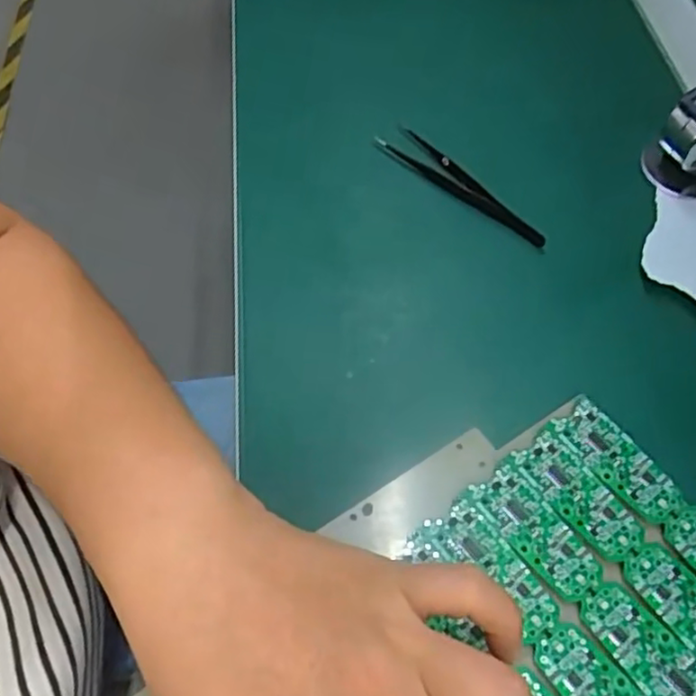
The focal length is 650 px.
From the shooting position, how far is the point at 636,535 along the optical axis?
279mm

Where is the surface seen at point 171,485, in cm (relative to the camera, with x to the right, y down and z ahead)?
(-6.3, 4.9, 23.2)

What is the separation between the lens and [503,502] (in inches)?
11.26

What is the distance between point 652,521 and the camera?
0.927 feet

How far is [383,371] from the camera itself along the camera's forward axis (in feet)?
1.095

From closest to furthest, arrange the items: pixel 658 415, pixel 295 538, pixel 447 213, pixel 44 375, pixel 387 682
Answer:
1. pixel 387 682
2. pixel 295 538
3. pixel 44 375
4. pixel 658 415
5. pixel 447 213

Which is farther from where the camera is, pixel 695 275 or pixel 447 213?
pixel 447 213

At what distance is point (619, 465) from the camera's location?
0.964 ft

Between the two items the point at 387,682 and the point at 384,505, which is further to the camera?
the point at 384,505

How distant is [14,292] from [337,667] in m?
0.214

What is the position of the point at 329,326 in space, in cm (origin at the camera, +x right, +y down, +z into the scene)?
(-1.0, -1.2, 36.1)

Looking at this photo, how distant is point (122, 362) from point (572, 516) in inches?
8.10

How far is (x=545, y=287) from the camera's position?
0.352 meters

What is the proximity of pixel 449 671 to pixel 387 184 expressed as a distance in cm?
28.3

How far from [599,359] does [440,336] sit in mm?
82

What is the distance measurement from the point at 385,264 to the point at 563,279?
0.318 feet

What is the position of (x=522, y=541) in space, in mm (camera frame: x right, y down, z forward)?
(75, 83, 279)

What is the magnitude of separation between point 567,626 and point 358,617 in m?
0.104

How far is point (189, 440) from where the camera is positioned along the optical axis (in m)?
0.249

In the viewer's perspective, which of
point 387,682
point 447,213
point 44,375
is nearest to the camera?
point 387,682

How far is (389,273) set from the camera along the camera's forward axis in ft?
1.196

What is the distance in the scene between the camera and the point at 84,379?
0.272 metres

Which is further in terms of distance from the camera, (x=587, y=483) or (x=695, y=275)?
(x=695, y=275)
